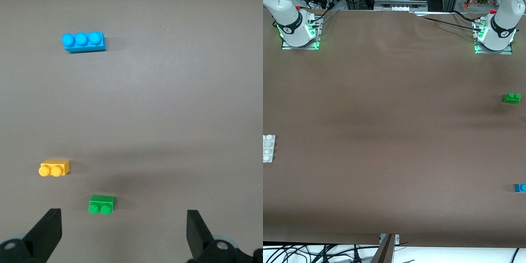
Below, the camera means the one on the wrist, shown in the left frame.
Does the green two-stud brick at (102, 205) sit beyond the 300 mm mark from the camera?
yes
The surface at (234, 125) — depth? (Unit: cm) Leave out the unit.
55.3
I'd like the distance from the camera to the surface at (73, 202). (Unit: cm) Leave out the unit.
60.3
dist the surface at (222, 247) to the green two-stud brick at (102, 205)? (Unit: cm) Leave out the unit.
48.7
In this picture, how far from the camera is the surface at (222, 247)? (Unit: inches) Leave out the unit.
4.0
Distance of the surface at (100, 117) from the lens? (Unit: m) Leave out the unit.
0.567
